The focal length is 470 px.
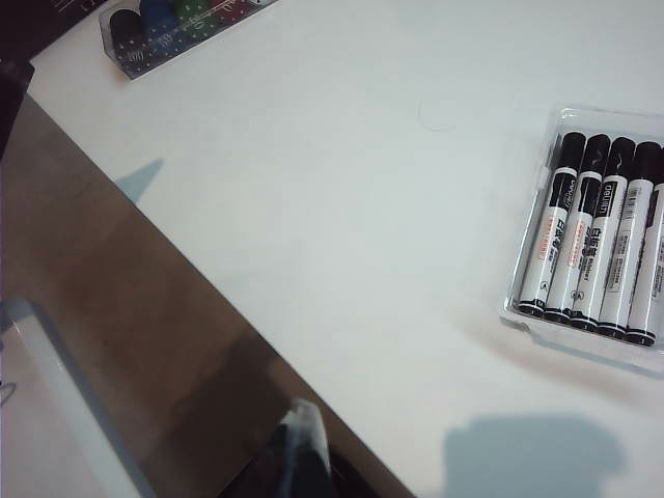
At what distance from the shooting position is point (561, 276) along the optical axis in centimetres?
30.8

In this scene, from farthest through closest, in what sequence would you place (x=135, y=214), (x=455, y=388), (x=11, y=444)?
1. (x=135, y=214)
2. (x=11, y=444)
3. (x=455, y=388)

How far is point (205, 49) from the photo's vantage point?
53.6 centimetres

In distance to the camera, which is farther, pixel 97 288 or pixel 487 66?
pixel 97 288

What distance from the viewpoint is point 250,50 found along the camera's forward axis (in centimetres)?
51.4

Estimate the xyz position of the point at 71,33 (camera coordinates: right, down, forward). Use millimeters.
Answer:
(-356, -285, 631)

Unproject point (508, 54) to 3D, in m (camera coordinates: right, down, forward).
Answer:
(0.149, -0.168, 0.413)

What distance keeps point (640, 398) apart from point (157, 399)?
82.7cm

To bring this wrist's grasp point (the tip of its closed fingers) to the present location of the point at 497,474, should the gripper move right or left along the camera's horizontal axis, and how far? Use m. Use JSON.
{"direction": "right", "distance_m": 0.106}

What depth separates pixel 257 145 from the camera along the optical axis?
454 mm

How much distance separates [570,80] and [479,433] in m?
0.285

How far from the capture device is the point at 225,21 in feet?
1.726

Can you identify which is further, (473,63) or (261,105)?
(261,105)

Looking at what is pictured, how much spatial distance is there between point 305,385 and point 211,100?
0.319 metres

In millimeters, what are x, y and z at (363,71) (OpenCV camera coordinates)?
(25, -170, 455)

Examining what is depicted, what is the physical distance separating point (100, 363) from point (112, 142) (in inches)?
24.50

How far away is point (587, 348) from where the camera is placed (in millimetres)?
303

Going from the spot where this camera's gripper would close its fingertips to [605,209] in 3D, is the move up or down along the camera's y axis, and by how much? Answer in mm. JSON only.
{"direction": "up", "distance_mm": 63}

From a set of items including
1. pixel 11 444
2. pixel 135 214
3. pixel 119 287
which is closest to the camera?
pixel 11 444

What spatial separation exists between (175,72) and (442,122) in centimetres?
31.5

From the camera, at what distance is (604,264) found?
11.98 inches

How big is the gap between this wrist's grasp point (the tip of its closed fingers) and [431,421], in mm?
239

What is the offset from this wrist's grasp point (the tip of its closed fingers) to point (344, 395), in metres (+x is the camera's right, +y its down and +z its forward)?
(0.014, 0.068, 0.238)

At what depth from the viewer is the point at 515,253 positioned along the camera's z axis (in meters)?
0.341

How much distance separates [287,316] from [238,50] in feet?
1.038

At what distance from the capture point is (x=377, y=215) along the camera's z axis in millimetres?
386
